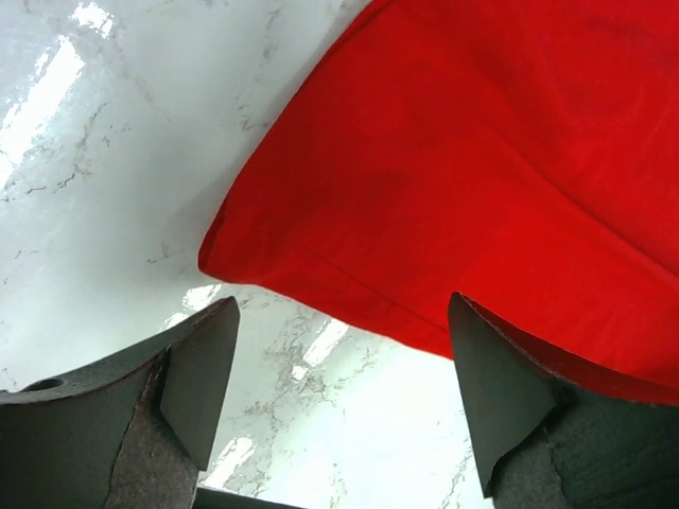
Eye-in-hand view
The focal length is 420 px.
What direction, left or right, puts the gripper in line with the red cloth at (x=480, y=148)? right
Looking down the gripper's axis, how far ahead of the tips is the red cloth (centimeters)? 7.4 cm
